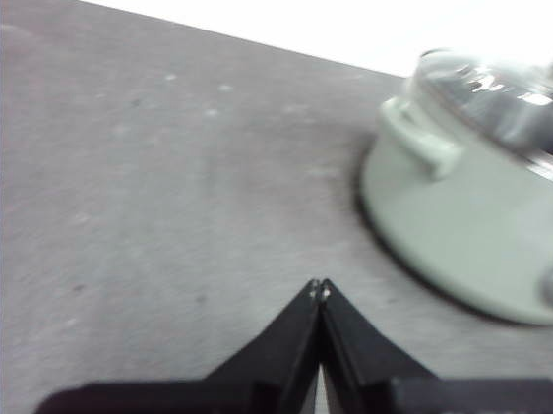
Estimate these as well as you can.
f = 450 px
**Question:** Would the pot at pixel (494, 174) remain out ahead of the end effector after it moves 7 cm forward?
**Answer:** yes

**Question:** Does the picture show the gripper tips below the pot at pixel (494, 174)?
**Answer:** yes

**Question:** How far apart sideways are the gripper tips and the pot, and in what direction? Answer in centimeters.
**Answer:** 11.6 to the right

